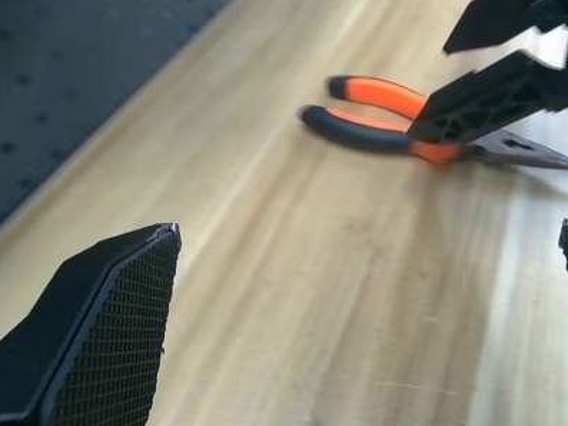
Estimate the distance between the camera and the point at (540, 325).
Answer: I'd say 9.5 inches.
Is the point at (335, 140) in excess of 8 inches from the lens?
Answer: yes
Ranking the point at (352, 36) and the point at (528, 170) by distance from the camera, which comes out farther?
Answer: I think the point at (352, 36).
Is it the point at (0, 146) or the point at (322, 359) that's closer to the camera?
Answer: I'd say the point at (322, 359).
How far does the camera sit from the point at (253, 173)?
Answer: It's roughly 12.2 inches from the lens.
